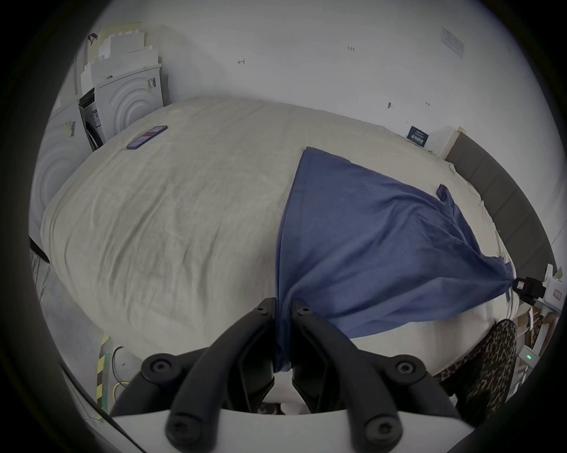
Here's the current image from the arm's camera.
At what distance from the camera does point (409, 225) appear?
Answer:
I'd estimate 26.1 centimetres.
What is the distance between the camera and point (316, 242)?
Answer:
22.0 centimetres from the camera.
How much further away from here is point (384, 237) than point (227, 325)?
Answer:
My estimate is 8.1 centimetres.
